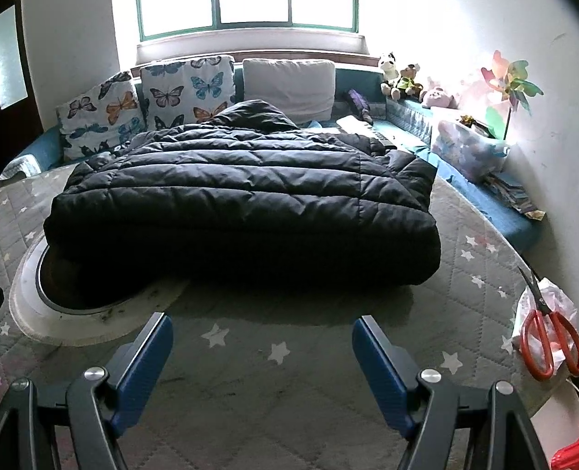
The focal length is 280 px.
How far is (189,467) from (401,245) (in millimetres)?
235

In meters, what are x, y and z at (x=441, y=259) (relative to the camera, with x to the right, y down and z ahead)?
(0.181, 0.028, 0.295)

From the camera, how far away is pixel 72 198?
0.676 ft

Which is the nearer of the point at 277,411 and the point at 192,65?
the point at 277,411

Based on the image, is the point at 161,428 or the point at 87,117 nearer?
the point at 161,428

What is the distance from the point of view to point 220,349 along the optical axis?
20.8 centimetres

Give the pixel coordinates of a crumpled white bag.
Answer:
(554, 295)

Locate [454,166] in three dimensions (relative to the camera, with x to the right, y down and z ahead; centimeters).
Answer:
(76.7, -31.1, 110.2)

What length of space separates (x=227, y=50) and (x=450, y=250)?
6.700 ft

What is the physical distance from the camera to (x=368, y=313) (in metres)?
0.240

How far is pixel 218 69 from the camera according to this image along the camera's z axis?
1303 mm

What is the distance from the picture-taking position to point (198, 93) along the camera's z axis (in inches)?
52.02

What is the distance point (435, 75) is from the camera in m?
1.388

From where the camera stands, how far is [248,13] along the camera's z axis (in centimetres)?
163.1

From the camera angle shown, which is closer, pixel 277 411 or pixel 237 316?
pixel 277 411

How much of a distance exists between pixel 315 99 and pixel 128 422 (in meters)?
1.669

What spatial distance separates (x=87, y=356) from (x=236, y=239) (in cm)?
16.9

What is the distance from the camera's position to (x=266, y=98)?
56.56 inches
